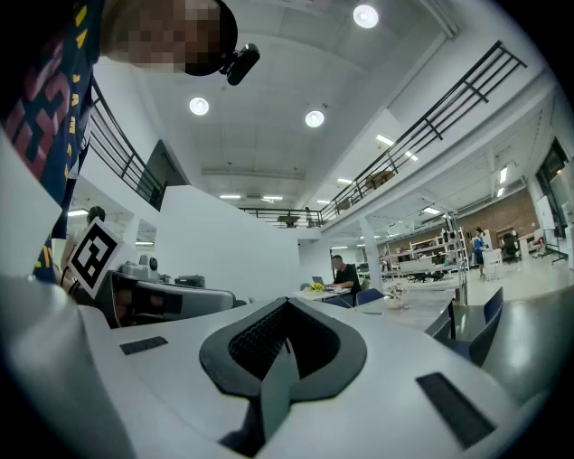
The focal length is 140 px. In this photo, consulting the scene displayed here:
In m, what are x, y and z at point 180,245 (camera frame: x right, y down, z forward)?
(-2.442, 0.353, 2.655)

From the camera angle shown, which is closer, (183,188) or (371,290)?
(371,290)

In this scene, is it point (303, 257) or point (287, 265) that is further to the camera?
point (303, 257)

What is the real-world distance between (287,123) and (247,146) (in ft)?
5.63

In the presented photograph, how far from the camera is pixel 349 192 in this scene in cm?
424.3

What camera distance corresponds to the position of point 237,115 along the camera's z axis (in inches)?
136.16

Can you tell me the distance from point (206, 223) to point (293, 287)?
2.66 metres

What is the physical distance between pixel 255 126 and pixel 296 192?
399.8 cm

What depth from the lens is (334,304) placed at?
1.13 m

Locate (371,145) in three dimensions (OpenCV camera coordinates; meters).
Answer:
(3.059, -3.073, 4.077)

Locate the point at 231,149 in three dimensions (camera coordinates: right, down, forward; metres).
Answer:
(-2.115, -3.078, 4.619)

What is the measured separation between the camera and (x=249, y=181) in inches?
240.04

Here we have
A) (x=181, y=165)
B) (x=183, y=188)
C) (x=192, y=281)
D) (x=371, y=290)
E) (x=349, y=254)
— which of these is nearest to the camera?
(x=371, y=290)

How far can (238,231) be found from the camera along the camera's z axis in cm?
316.9

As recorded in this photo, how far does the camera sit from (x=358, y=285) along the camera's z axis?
2000 millimetres

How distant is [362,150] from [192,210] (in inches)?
230.60

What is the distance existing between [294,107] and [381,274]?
212.79 inches

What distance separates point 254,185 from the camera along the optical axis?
6.41 meters

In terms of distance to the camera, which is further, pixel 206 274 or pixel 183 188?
pixel 183 188

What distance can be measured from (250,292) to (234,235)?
53.69 inches

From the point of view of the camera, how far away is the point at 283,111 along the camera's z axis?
11.505 ft

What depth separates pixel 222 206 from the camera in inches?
126.60

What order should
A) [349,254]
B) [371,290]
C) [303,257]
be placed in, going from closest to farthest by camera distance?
[371,290] → [303,257] → [349,254]
